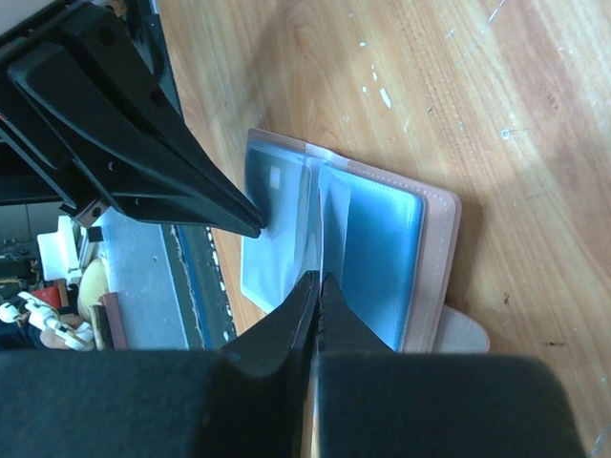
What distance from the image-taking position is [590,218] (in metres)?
0.10

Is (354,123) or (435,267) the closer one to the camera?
(435,267)

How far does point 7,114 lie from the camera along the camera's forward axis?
175 millimetres

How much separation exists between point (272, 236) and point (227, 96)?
0.376 ft

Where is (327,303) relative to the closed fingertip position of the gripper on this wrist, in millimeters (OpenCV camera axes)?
(1, 1, -40)

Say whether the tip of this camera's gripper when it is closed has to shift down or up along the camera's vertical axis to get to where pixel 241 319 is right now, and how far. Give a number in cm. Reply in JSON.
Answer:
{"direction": "down", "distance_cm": 4.8}

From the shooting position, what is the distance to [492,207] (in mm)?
127

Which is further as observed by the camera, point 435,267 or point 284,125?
point 284,125

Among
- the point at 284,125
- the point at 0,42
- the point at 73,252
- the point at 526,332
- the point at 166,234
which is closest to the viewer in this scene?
the point at 526,332

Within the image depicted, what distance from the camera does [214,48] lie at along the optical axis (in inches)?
11.34

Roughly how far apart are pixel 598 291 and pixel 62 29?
0.715 feet

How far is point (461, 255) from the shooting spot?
0.14m

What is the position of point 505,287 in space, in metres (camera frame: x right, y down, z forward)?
(0.064, 0.019, 0.127)

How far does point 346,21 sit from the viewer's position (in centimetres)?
17.4

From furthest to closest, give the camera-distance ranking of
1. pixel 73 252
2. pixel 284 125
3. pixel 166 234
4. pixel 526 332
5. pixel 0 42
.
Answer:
pixel 73 252
pixel 166 234
pixel 284 125
pixel 0 42
pixel 526 332

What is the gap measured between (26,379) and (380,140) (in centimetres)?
15.0

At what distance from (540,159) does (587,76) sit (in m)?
0.02

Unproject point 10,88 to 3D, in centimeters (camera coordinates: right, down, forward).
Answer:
(-11.8, -5.6, 17.2)

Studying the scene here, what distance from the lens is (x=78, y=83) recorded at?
17.8 centimetres

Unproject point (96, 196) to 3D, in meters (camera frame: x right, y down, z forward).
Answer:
(-0.115, -0.018, 0.235)

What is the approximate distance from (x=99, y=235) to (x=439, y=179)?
0.76 m

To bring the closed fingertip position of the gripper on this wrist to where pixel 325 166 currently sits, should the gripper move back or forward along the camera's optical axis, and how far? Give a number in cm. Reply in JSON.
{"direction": "forward", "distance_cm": 3.3}

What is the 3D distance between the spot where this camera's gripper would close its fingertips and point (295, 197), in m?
0.06

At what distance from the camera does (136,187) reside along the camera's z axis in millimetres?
222

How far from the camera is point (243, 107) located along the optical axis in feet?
0.86

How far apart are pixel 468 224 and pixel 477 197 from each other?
0.40 inches
